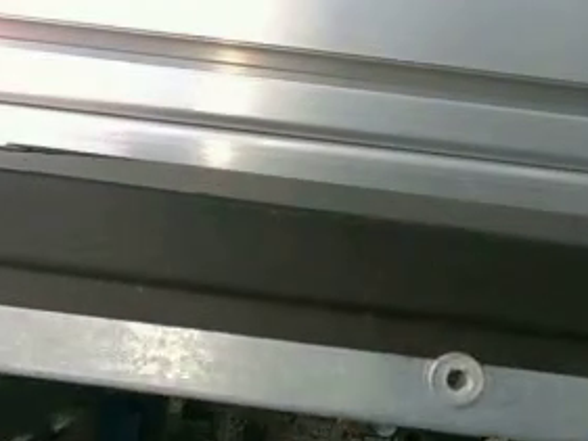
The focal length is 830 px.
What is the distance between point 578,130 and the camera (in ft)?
0.80

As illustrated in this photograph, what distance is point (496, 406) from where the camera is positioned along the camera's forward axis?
2.86 inches

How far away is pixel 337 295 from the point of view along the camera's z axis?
7.4 centimetres

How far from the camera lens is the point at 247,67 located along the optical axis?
0.817 ft

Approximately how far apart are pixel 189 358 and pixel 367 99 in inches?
7.12

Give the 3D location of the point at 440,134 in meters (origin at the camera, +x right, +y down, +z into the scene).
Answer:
(0.044, -0.026, 0.247)

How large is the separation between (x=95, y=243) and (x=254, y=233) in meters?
0.01

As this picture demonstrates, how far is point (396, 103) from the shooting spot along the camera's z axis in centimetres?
24.8

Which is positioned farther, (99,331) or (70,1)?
(70,1)

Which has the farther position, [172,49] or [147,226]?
[172,49]

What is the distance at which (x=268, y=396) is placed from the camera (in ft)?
0.25

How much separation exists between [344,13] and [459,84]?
0.04m

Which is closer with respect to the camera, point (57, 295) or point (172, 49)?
point (57, 295)

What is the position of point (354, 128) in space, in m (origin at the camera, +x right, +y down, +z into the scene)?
(0.019, -0.027, 0.249)

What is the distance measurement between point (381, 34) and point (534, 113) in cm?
5.2

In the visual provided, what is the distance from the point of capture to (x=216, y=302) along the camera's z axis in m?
0.08

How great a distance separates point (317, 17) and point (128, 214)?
0.17 metres

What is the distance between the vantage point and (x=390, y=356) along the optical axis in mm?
74

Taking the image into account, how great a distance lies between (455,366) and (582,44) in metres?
0.19

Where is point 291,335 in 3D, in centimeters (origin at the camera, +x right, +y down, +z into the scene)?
(0.0, 1.0, 7.5)

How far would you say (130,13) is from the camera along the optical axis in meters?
0.25
